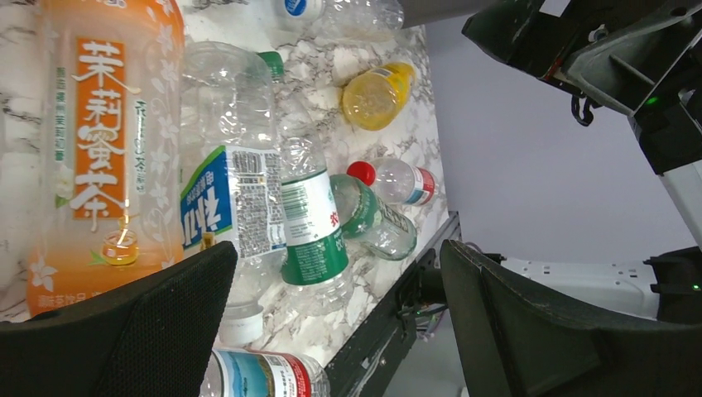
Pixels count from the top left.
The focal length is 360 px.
1. How distant is the surface at (411, 44) from the surface at (248, 251)?
61.0 centimeters.
2. between the surface at (248, 251) and the surface at (107, 53) which is further from camera
The surface at (248, 251).
3. Is the surface at (271, 334) further away from the camera than the surface at (185, 53)?
Yes.
